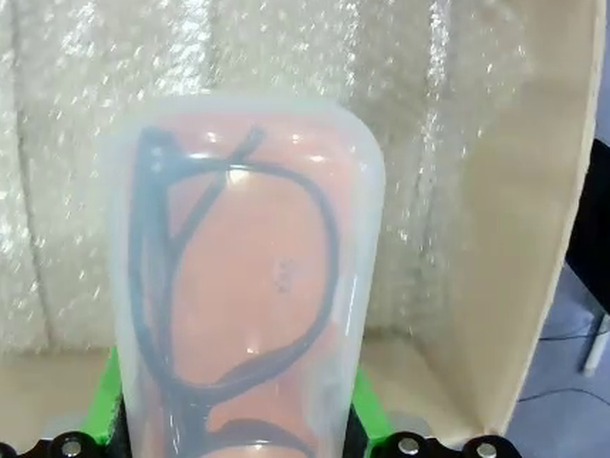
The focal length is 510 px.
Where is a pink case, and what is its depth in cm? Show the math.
Location: (242, 319)
Edges: (117, 322), (362, 330)
Size in pixels = √((362 − 117)² + (330 − 322)²) = 245 px
Real size ≈ 5.6 cm
Depth = focal length × real size ÷ size in pixels = 510 × 5.6 ÷ 245 = 11.7 cm
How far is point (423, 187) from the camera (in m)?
0.268
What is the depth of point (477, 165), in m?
0.235
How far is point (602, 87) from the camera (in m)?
1.234
